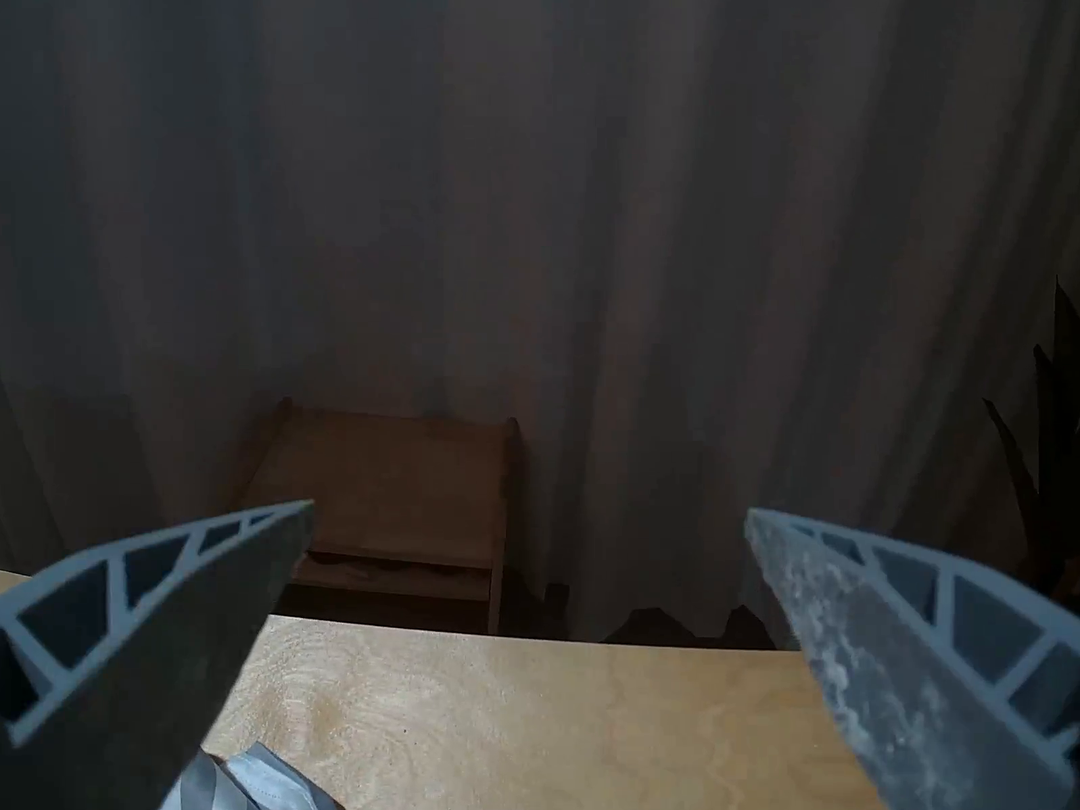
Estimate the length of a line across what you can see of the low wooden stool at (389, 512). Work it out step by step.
Physical span: about 38.6 cm
Edge pixels: (241, 494), (506, 527)
Apparent span = sqrt((506 - 241)^2 + (527 - 494)^2) = 267 px
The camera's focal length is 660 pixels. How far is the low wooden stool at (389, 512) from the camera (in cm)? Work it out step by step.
Depth = focal length * physical span / apparent span = 660 * 38.6 / 267 = 95.4 cm
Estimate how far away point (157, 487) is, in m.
1.09
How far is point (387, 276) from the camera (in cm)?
90.2
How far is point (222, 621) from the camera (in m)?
0.08
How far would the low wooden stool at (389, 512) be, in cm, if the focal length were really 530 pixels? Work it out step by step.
Depth = focal length * physical span / apparent span = 530 * 38.6 / 267 = 76.6 cm
